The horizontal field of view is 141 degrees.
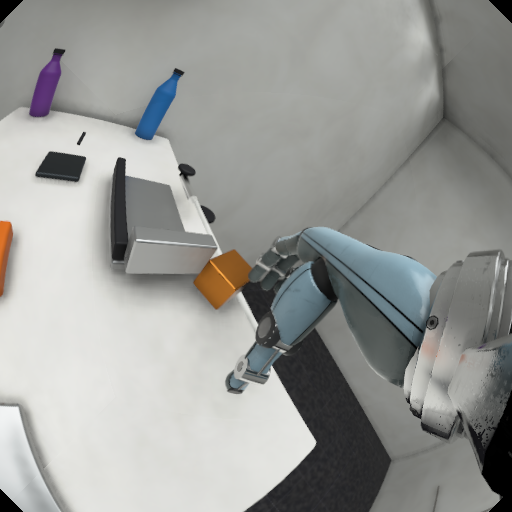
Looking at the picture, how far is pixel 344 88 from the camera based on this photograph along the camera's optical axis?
67.2cm

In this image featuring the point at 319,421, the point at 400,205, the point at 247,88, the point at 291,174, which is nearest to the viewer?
the point at 247,88

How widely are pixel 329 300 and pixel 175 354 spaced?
0.17 meters

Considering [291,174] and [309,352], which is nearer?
[291,174]

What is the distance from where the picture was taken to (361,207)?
1756 millimetres

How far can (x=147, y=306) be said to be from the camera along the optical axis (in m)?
0.20

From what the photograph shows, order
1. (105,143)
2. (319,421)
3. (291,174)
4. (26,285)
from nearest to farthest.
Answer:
1. (26,285)
2. (105,143)
3. (291,174)
4. (319,421)

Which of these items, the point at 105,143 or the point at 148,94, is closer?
the point at 105,143

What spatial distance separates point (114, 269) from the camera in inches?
7.99

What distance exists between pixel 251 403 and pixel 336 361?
2036 mm

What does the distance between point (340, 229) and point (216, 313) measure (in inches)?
74.37

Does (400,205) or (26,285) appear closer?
(26,285)

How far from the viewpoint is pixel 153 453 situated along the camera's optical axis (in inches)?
4.04

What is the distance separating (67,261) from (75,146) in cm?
30.0

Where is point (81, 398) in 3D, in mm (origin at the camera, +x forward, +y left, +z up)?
(98, 143, -117)

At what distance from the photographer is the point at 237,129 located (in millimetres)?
687

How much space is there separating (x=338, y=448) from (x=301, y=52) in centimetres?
239.9

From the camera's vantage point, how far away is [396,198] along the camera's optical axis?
152.1cm

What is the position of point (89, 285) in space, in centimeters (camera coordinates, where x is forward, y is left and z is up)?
(16.9, 17.6, -3.1)

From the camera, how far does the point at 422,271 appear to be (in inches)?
2.22

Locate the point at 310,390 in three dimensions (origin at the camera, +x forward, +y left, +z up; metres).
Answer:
(1.393, -0.437, -1.079)

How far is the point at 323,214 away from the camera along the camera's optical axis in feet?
5.02

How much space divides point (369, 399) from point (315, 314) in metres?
2.27
